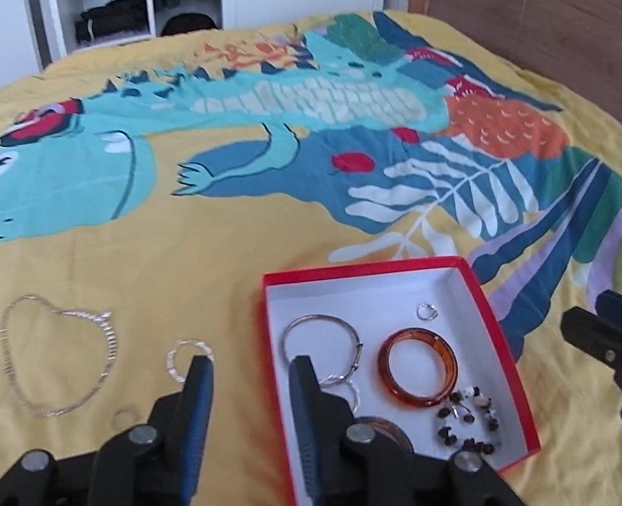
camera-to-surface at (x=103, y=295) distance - 305 millimeters.
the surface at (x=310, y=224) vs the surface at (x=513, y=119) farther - The surface at (x=513, y=119).
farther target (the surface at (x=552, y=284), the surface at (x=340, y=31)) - The surface at (x=340, y=31).
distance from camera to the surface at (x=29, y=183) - 413 millimeters.
